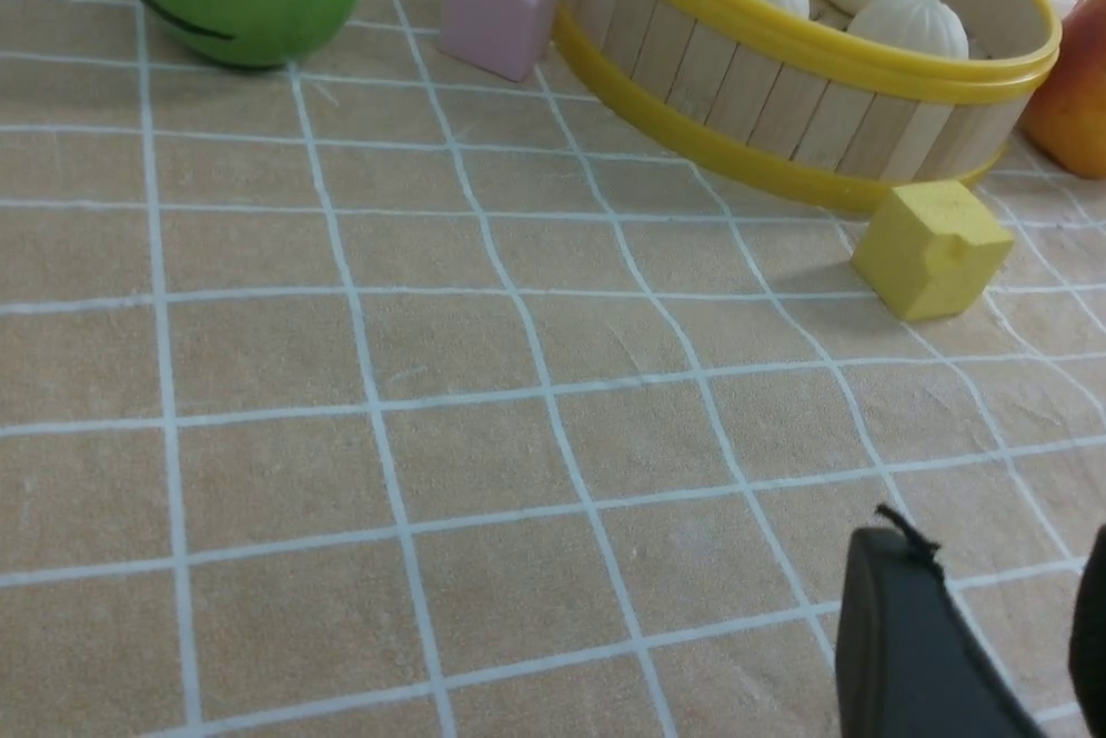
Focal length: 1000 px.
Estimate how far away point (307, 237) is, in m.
0.29
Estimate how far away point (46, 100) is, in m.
0.30
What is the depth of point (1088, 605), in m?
0.11
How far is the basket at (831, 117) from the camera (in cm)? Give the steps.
Actual size: about 18.3 cm
Edges: (575, 74), (1046, 74)
Size in pixels = 1046 - 575 = 471 px
Depth = focal length * actual size / size in pixels = 1000 * 18.3 / 471 = 38.9 cm
